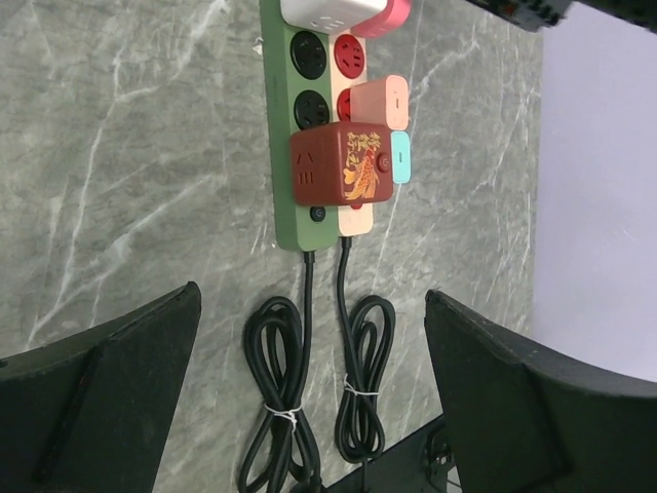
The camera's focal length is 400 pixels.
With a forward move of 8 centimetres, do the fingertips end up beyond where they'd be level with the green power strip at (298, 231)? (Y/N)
N
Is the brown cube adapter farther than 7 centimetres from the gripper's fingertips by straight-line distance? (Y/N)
Y
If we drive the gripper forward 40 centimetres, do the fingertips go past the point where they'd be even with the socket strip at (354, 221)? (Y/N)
Y
